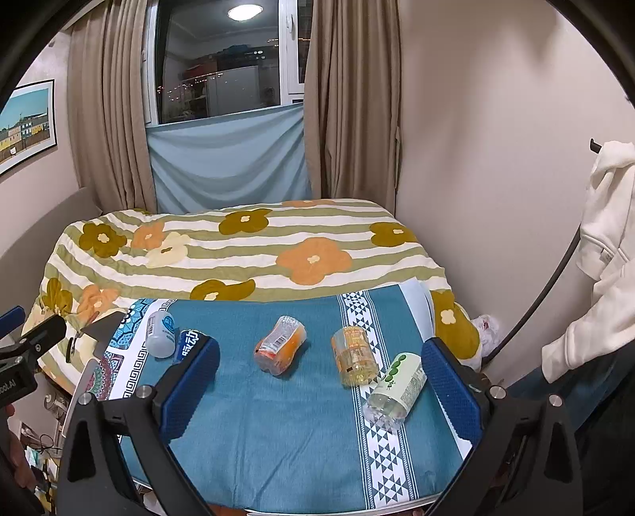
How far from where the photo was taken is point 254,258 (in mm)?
951

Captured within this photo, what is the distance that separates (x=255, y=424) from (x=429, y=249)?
113.9cm

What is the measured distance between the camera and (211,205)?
5.144ft

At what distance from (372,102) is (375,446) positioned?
159.5cm

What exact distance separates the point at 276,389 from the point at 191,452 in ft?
0.578

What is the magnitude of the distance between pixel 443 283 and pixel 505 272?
0.243 m

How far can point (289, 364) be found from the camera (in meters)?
0.364

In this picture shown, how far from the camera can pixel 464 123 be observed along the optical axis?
71.7cm

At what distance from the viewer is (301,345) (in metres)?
0.419

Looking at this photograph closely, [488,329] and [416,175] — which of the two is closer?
[488,329]

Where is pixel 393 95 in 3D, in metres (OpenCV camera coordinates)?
(0.445, -1.039, 1.122)

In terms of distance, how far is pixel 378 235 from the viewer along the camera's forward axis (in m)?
1.066

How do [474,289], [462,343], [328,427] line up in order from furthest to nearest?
[474,289] > [462,343] > [328,427]

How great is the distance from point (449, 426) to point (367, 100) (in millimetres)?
1563

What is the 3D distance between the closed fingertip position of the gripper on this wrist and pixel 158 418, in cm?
9.2

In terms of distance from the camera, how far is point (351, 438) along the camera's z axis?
28.3 centimetres

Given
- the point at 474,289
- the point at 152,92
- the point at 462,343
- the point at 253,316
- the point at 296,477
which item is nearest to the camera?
the point at 296,477

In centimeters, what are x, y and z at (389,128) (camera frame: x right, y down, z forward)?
(42.7, -86.4, 124.7)

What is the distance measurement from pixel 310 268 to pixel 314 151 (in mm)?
857

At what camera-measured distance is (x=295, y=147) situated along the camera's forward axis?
143.7 cm

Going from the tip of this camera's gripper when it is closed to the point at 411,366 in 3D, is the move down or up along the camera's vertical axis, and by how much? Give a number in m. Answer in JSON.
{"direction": "down", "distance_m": 0.099}

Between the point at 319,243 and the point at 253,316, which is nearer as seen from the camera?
the point at 253,316

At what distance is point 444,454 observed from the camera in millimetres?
241

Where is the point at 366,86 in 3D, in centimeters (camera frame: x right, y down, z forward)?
(28.9, -110.1, 112.6)

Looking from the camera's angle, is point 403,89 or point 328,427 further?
point 403,89

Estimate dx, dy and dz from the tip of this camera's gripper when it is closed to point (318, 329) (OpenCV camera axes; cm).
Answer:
(-0.1, 7.2, 31.8)

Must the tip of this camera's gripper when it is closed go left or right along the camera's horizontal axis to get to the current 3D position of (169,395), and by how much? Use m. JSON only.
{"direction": "left", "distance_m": 0.051}
